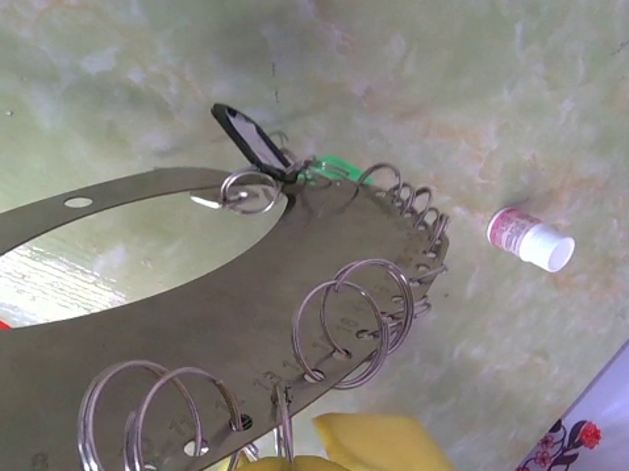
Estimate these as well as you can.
Scanning the photo from right to left, which object comes up first: the black tag near [249, 133] or the small white cap near [548, 249]? the small white cap
Would a line sliding down from the top of the photo reach the black tag near [249, 133] before the small white cap near [548, 249]? yes
Does moving the black tag near [249, 133] rightward, as the camera sees it, eat into the gap between it and the small white cap near [548, 249]? yes
